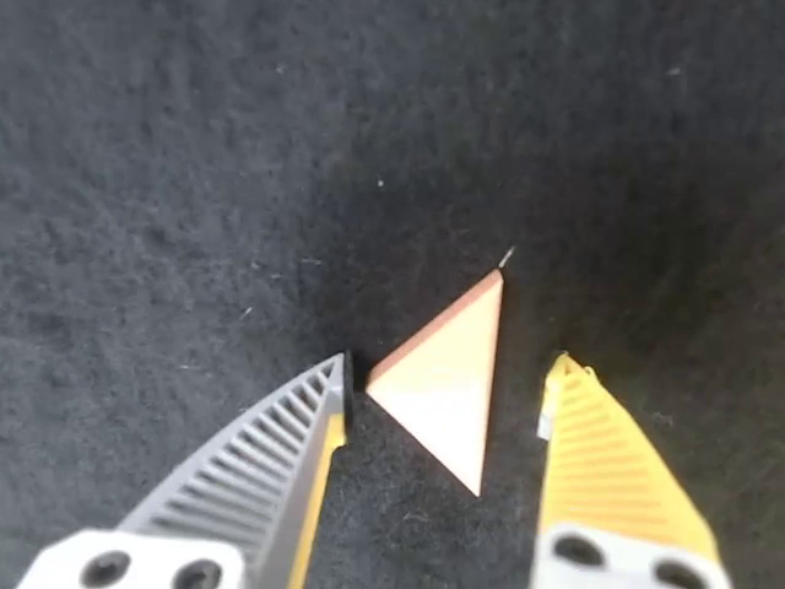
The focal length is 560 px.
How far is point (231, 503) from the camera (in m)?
0.084
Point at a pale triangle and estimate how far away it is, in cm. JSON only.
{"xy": [444, 379], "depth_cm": 11.0}
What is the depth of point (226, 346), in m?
0.113
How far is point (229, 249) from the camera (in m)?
0.104
